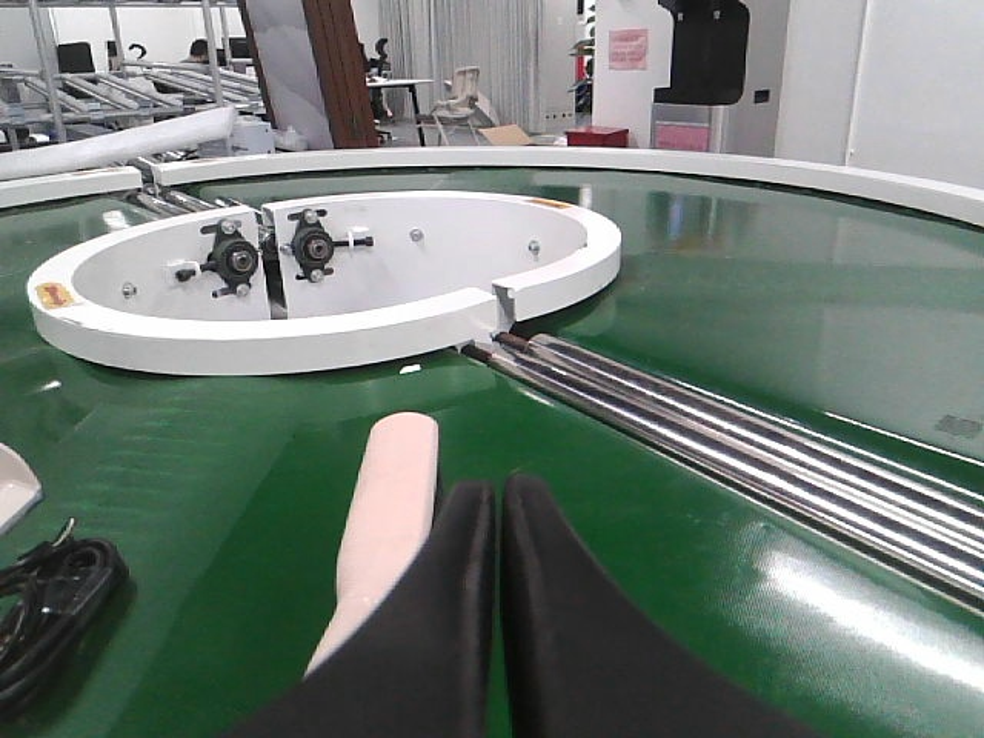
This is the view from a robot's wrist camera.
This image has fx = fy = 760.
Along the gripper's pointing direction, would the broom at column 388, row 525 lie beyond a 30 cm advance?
No.
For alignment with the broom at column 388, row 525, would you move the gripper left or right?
Left.
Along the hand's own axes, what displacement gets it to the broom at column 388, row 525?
Left 4.3 cm, then down 11.9 cm, then forward 17.7 cm.
